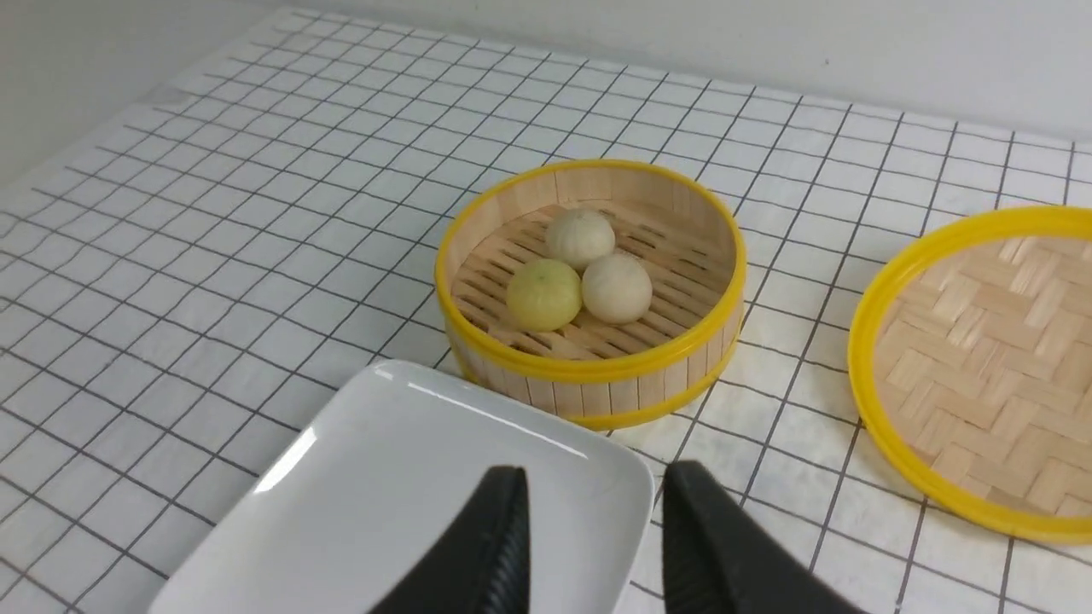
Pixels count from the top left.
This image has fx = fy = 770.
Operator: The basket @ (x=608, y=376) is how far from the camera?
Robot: From the viewpoint of this photo, the basket @ (x=608, y=376) is 485 mm away.
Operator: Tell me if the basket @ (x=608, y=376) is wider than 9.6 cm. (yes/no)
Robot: Yes
